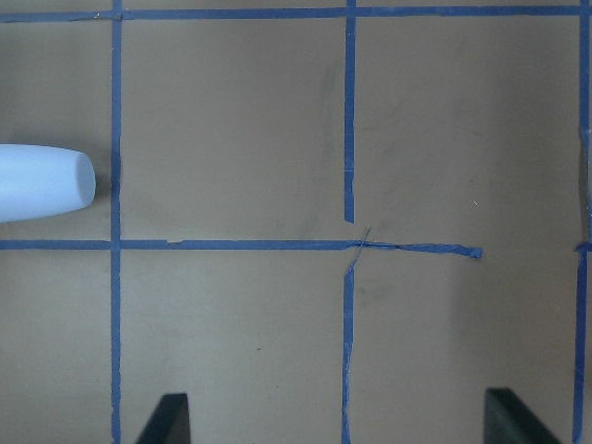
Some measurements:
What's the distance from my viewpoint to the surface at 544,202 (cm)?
49.5
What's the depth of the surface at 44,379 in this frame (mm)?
514
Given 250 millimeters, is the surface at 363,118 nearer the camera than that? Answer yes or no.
No
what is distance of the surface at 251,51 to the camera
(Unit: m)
0.500
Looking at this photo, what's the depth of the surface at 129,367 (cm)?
51.1
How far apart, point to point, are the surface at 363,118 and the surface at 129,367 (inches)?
14.0
